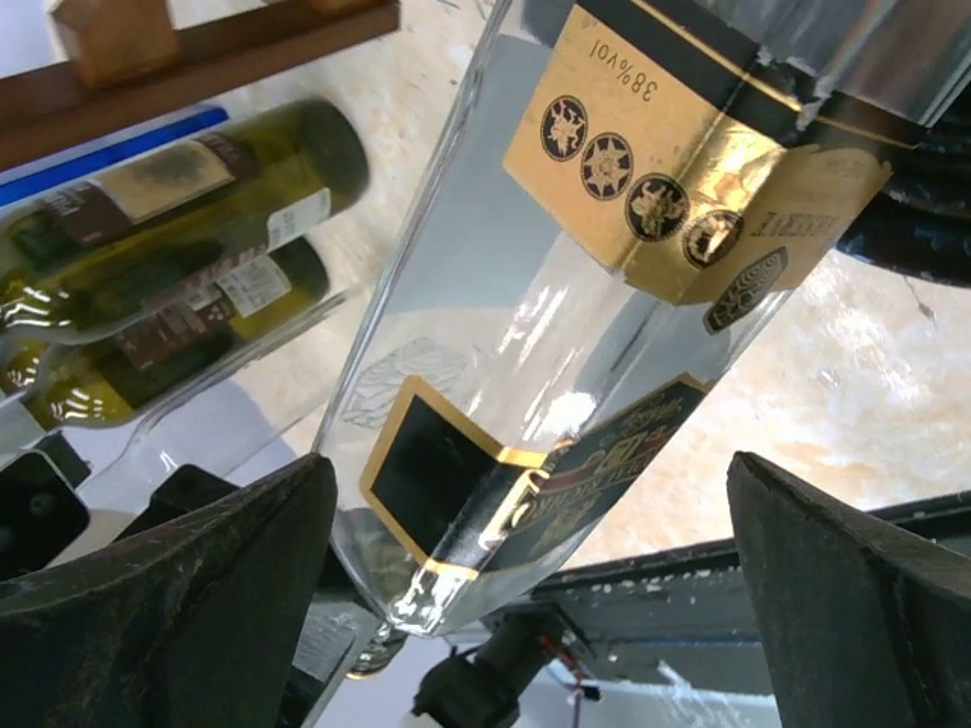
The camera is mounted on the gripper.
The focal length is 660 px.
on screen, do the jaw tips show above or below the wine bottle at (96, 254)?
below
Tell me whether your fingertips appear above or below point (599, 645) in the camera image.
above
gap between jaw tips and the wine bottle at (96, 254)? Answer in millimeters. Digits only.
286
